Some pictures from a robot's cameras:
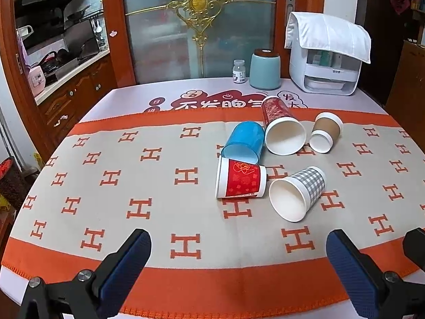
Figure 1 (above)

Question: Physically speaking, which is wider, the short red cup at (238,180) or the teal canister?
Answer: the teal canister

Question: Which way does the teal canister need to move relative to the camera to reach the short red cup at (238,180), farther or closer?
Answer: closer

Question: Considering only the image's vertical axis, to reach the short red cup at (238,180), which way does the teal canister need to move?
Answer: down

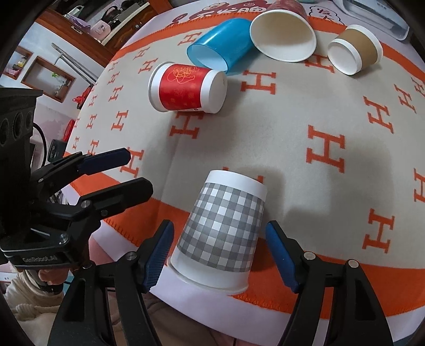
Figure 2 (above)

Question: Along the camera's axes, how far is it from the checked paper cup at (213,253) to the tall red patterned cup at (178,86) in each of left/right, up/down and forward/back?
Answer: 0.041 metres left, then 0.150 metres up, then 0.049 metres forward

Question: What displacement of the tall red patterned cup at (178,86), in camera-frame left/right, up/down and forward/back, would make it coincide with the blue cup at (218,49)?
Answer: 0.043 metres right, then 0.058 metres up, then 0.001 metres back

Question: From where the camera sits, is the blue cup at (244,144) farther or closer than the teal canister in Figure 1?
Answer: closer

